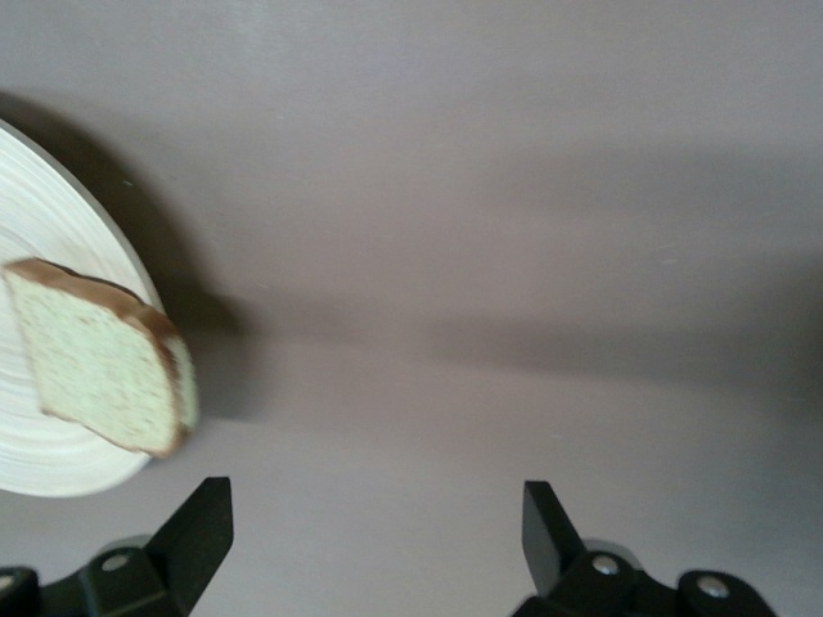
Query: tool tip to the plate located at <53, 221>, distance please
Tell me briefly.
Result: About 0.273 metres straight-line.
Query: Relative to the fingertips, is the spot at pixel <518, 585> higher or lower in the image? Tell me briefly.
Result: In the image, the spot at pixel <518, 585> appears lower than the fingertips.
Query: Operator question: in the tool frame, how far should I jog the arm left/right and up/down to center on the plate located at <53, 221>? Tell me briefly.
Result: Go 0.207 metres left and 0.097 metres up.
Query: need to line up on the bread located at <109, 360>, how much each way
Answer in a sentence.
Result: Move 0.172 metres left and 0.014 metres up to align with the bread located at <109, 360>.
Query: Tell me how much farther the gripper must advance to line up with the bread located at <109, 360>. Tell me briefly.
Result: The bread located at <109, 360> is 0.139 metres ahead.
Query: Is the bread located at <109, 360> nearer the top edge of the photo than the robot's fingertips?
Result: Yes.
